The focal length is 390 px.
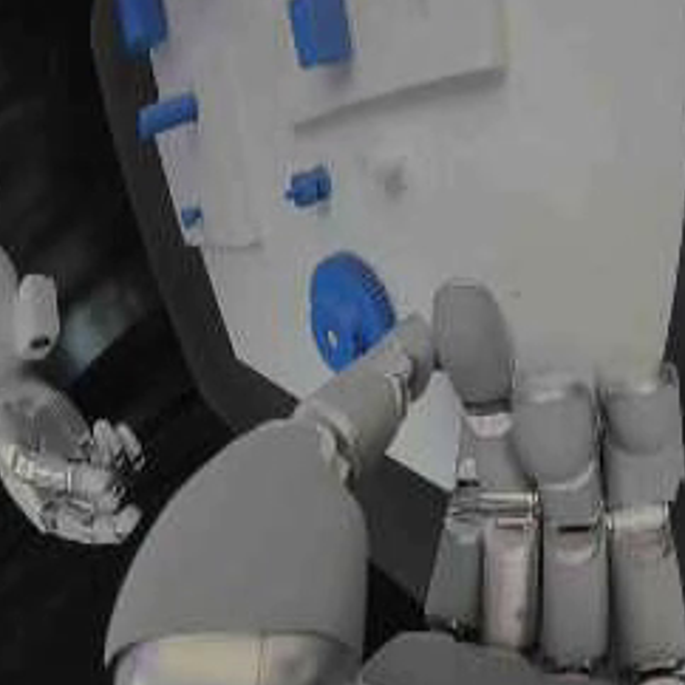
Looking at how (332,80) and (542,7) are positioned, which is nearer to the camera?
(542,7)

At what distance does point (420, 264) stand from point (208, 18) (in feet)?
0.622

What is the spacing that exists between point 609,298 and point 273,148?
177mm

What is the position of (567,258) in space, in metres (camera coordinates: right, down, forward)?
(0.068, -0.023, 0.106)

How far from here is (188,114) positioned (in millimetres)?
228

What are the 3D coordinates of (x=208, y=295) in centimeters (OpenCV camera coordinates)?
(-15.6, -4.6, 44.2)

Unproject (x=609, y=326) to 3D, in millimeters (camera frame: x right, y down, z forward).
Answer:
(81, -6, 101)

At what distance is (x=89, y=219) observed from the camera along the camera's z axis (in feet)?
2.192

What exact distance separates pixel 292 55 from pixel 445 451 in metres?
0.169

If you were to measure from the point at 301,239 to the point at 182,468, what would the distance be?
95.7 centimetres

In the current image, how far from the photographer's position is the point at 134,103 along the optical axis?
16.51 inches

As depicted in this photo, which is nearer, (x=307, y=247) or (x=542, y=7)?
(x=542, y=7)

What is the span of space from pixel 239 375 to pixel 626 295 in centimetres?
43.3

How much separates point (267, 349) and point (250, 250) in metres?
0.080

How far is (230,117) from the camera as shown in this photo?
221 mm

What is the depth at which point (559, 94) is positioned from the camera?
0.090 m

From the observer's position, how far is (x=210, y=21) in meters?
0.210

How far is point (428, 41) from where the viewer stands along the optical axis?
0.107 metres

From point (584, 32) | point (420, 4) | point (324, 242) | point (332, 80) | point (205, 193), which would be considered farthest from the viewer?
point (205, 193)

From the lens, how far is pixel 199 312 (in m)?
0.508

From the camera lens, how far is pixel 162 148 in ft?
1.052

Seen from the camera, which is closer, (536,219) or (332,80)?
(536,219)

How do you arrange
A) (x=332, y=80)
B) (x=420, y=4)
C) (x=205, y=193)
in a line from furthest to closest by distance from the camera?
(x=205, y=193)
(x=332, y=80)
(x=420, y=4)
